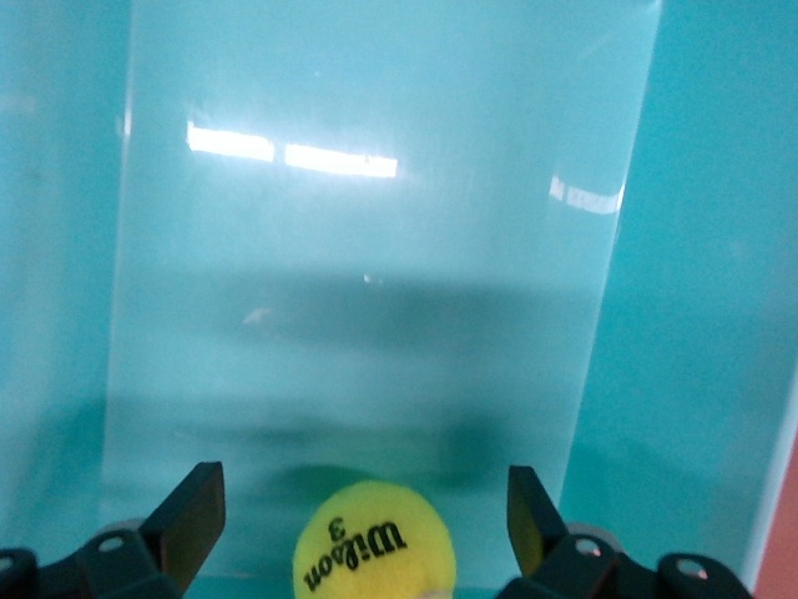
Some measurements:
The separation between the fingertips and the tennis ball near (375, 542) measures 22 mm.
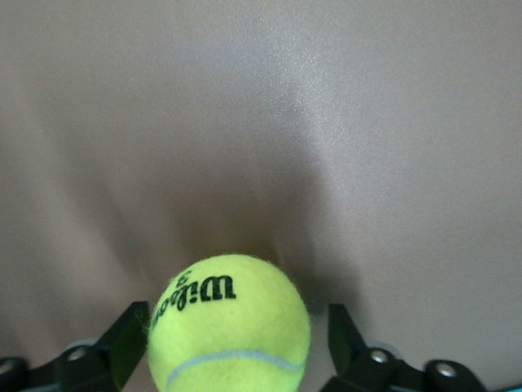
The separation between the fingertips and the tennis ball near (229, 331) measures 55 mm.
